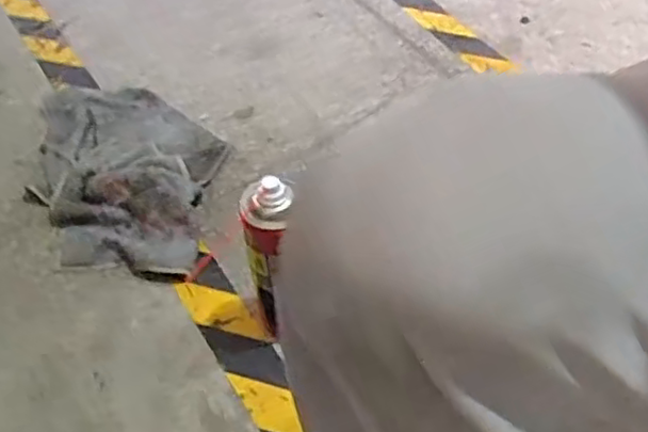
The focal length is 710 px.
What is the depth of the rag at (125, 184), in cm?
93.4
